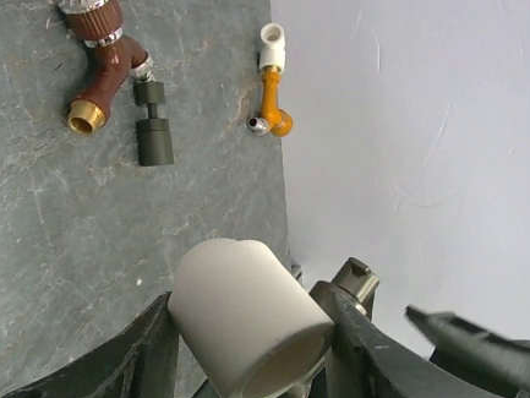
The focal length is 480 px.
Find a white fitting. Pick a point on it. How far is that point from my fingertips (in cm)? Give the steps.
Where the fingertips would meet: pixel (253, 297), depth ≈ 14.9 cm
White fitting: pixel (253, 327), depth ≈ 12.1 cm
Forward = object depth - fingertip depth = 12.1 - 14.9 = -2.8 cm
Right of the fingertips ≈ 0.0 cm
Down from the fingertips ≈ 0.4 cm
Total distance = √(forward² + right² + down²) = √((-2.8)² + 0.0² + 0.4²) = 2.8 cm
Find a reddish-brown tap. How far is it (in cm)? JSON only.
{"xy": [89, 7], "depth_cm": 31.4}
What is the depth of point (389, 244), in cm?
85.0
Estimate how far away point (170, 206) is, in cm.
46.9
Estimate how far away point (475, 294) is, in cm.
82.9
